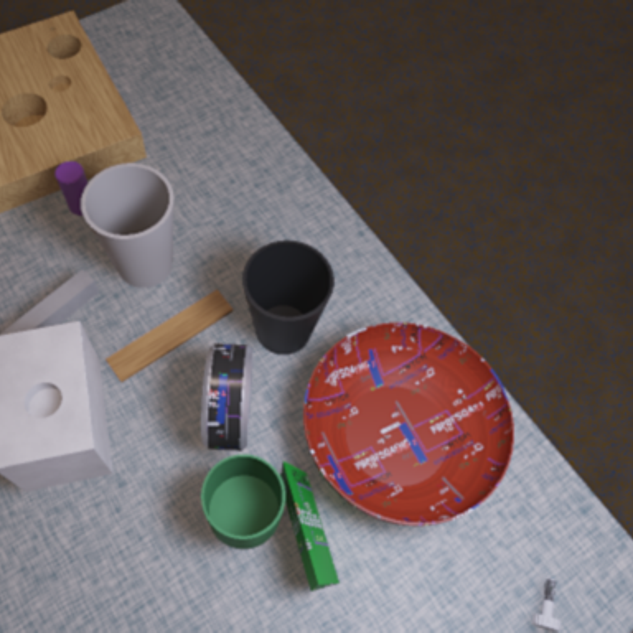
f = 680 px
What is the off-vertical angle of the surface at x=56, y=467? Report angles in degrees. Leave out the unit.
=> 0
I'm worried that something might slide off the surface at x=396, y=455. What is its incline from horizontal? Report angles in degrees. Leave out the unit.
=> 0
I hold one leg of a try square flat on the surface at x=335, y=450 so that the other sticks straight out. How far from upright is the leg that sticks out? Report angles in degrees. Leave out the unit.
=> 33
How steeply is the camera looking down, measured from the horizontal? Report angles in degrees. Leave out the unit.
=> 63
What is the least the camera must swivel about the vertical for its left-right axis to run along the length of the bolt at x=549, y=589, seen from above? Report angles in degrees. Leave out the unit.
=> 75
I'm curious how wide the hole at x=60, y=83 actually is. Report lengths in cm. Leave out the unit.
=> 2.3
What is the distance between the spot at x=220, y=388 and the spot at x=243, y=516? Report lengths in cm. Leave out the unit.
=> 11.4
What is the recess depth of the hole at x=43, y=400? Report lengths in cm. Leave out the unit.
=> 1.3
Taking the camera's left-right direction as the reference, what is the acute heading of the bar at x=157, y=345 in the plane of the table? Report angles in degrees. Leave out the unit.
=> 38
